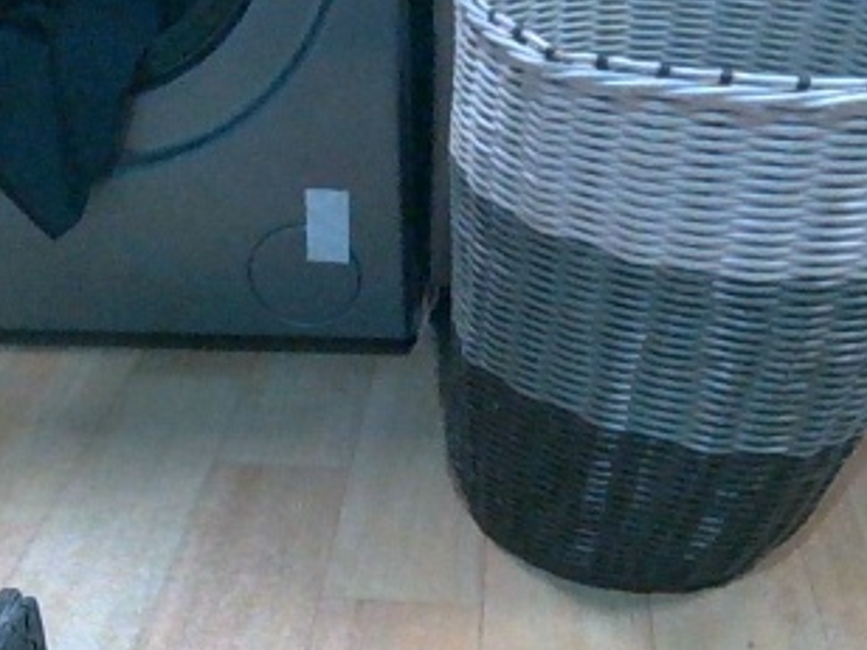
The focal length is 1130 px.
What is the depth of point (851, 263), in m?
0.695
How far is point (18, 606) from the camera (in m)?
0.097
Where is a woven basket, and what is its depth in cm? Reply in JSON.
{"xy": [750, 144], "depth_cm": 65.2}
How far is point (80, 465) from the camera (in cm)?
103.5
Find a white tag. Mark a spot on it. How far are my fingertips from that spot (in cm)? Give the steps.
Where the fingertips would meet: at (471, 608), depth ~ 10.0 cm
White tag: at (330, 204), depth ~ 107.8 cm
Forward = object depth - fingertip depth = 107.8 - 10.0 = 97.8 cm
Right of the fingertips ~ -5.9 cm
Down from the fingertips ~ -16.9 cm
Distance = sqrt(forward**2 + right**2 + down**2) = sqrt(97.8**2 + (-5.9)**2 + (-16.9)**2) = 99.4 cm
